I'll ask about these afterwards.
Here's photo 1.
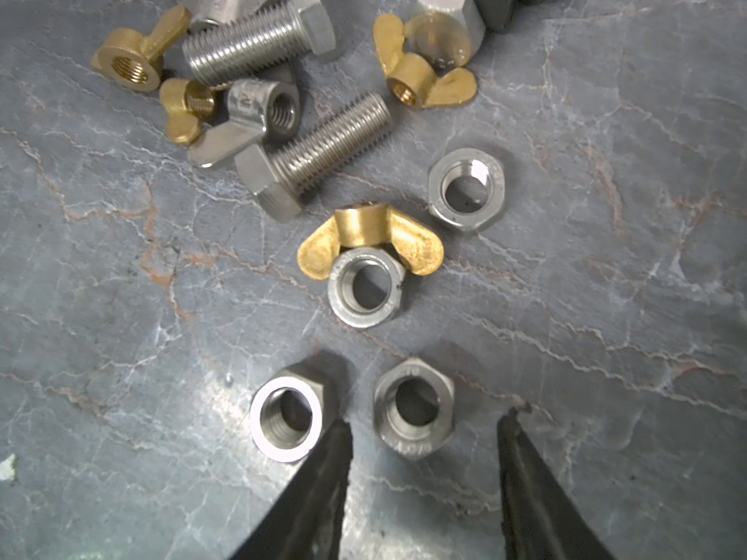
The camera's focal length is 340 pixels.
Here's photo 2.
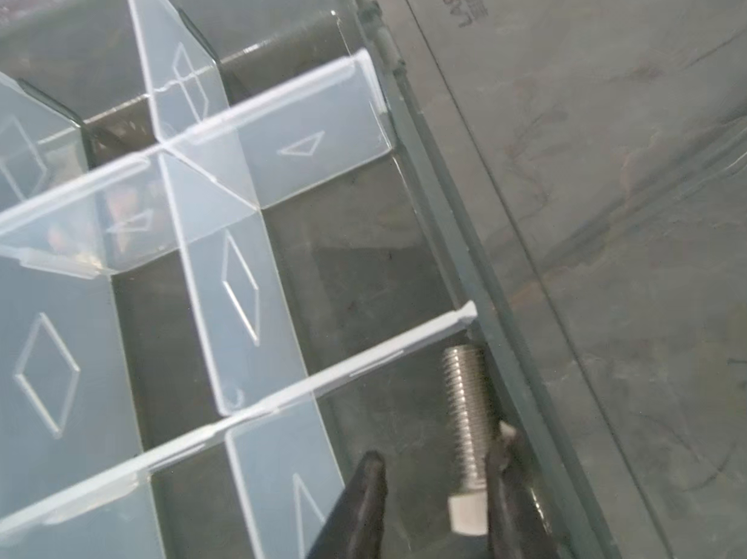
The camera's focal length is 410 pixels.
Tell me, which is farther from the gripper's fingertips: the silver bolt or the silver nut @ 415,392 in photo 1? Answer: The silver bolt
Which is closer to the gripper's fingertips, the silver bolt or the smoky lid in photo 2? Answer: The silver bolt
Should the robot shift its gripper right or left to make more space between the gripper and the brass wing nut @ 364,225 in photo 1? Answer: Right
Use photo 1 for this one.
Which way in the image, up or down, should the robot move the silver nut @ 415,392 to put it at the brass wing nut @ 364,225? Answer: Up
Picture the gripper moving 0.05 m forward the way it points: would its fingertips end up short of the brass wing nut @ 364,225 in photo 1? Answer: No
